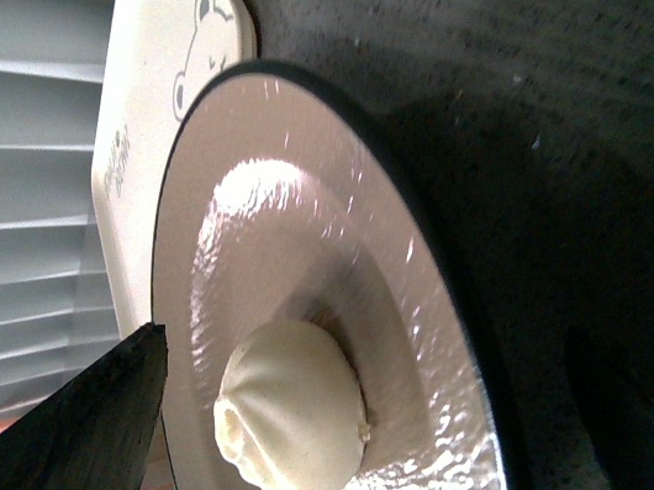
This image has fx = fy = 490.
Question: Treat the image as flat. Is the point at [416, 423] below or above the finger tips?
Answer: below

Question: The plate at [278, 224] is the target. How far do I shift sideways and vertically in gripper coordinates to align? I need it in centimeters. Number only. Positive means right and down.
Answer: [-2.2, 2.3]

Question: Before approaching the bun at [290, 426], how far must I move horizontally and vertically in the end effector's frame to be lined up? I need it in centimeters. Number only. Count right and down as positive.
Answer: [-1.5, 5.0]

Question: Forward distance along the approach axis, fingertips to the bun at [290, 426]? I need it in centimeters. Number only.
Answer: 1.8

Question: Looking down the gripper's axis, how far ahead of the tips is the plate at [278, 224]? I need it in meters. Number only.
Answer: 0.088

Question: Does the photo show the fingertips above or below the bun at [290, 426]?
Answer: above

